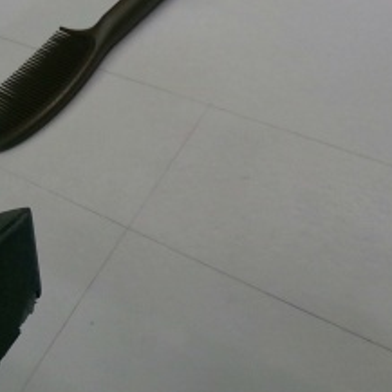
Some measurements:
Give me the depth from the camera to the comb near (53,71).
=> 10.2 in
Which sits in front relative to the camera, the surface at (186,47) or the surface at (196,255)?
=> The surface at (196,255)
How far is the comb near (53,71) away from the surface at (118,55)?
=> 1.8 in
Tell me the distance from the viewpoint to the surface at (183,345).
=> 6.7 in
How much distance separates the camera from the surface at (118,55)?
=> 10.7 in
